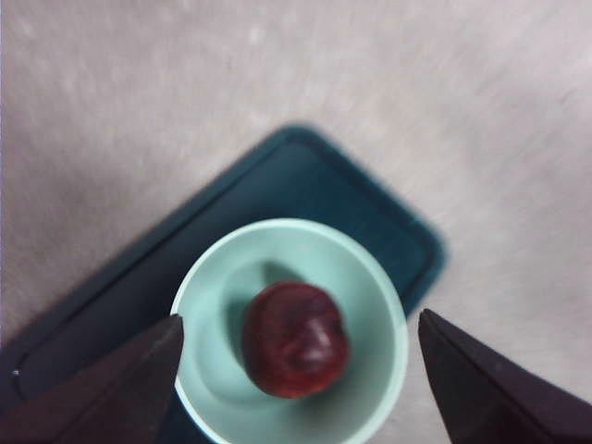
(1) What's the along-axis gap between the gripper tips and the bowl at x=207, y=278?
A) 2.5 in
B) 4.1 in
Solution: B
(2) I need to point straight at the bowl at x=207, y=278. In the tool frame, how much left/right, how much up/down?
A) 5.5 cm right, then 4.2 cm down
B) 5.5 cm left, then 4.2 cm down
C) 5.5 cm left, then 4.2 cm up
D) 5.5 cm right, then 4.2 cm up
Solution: B
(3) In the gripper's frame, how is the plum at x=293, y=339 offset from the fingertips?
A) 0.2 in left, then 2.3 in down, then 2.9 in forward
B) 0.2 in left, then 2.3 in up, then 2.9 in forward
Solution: A
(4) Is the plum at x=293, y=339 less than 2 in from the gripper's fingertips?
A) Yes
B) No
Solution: B
